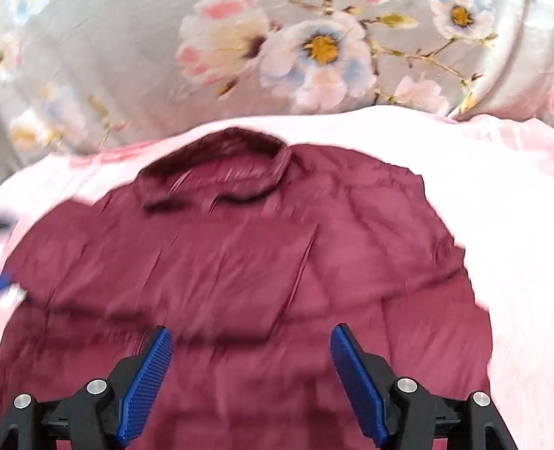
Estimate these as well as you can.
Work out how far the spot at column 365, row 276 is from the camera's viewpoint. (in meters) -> 0.200m.
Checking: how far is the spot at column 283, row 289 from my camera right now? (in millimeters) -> Close to 202mm.
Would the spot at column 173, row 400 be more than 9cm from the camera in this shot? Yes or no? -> yes
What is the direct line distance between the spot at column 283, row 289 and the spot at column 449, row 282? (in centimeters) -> Looks like 13.0cm.
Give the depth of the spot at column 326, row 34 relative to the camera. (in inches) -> Somewhere near 16.0in.
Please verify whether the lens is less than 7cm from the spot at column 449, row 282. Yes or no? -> no
